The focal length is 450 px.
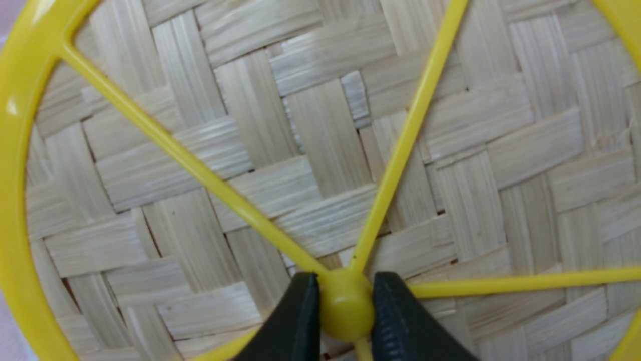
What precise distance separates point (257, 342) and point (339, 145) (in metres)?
0.065

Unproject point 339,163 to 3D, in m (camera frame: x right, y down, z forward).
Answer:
(0.003, -0.007, 0.132)

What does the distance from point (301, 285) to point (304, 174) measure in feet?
0.126

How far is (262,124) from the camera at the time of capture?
0.130 meters

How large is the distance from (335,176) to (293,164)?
0.013m

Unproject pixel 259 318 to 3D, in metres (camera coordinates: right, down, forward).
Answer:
(-0.021, 0.038, 0.134)

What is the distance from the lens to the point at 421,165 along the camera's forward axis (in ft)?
0.438

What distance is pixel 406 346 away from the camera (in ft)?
0.264

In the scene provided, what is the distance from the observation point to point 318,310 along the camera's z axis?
10.2 centimetres

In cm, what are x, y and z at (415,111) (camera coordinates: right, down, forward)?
(2.4, -2.2, 12.9)

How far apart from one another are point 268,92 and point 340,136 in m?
0.024

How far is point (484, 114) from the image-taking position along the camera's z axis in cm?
13.2

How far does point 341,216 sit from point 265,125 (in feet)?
0.113

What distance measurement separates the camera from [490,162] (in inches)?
5.26

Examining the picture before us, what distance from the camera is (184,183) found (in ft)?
0.437

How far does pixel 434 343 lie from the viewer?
0.267ft

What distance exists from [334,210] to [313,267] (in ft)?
0.059

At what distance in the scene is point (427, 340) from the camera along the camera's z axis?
8.2cm
